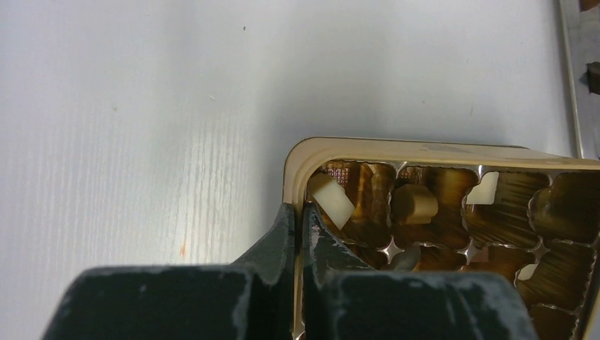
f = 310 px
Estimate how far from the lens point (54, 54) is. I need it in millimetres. 184 mm from the camera.
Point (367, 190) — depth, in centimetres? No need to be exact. Its depth is about 20 cm.
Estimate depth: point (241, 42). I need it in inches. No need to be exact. The camera is 8 in from point (241, 42).
